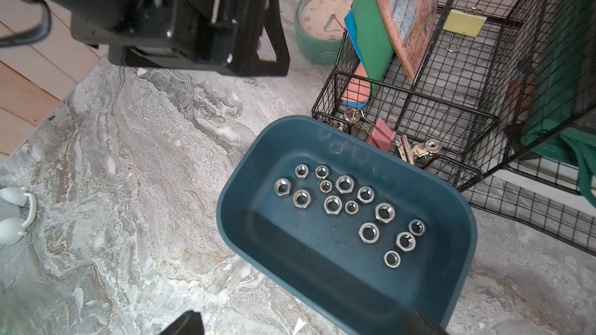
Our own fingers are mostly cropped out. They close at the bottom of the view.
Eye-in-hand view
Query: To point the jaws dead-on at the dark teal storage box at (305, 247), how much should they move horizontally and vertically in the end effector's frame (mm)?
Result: Left: 2mm, down: 93mm
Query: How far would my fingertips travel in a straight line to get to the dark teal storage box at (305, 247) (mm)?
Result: Approx. 188mm
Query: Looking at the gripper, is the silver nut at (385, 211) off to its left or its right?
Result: Right
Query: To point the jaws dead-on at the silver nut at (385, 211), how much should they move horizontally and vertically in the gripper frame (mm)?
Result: Right: 99mm, down: 56mm
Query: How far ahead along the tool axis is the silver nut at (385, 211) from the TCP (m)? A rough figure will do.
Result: Approx. 0.18m
